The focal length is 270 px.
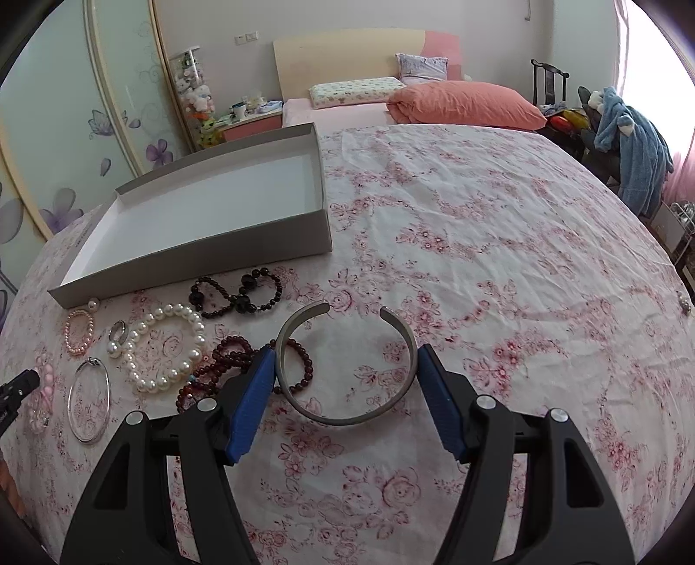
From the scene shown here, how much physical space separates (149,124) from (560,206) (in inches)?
83.25

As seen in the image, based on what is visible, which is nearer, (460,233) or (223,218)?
(460,233)

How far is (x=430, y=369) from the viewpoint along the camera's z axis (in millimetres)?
98

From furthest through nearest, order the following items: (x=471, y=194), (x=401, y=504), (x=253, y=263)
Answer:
(x=471, y=194) > (x=253, y=263) > (x=401, y=504)

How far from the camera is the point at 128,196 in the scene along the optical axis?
292 mm

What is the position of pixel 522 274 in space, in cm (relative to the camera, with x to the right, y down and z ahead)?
(11.9, -0.5, 15.5)

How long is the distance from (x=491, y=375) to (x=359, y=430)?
0.071m

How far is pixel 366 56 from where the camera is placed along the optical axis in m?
1.520

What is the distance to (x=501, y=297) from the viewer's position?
14.6 centimetres

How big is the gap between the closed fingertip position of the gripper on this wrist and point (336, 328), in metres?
0.021

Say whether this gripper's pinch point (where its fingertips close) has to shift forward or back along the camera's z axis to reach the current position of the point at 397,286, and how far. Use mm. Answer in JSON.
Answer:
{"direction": "forward", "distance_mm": 30}

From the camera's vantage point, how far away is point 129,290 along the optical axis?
0.175 metres

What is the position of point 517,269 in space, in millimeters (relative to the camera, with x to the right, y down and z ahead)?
(118, -9, 158)

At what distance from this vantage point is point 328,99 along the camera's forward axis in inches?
56.28

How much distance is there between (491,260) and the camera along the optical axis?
0.543 feet

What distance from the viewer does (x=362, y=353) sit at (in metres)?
0.134

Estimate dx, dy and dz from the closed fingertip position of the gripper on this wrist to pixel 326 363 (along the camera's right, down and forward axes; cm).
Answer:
(-1.2, 0.5, 0.3)

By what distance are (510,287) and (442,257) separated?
5.1cm

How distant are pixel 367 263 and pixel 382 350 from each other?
0.203 ft

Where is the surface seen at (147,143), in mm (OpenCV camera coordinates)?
(-1315, -915, 1224)

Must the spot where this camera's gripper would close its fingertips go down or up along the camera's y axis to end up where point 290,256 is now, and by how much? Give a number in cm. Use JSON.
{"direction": "up", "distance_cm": 5.4}

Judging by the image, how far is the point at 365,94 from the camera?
4.666ft

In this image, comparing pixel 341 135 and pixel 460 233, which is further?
pixel 341 135

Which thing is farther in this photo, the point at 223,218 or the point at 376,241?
the point at 223,218

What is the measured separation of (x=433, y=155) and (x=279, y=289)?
0.774ft

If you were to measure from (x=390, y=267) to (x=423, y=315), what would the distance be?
40 mm

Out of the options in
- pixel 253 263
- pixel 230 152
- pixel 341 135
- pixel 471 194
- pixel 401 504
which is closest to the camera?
pixel 401 504
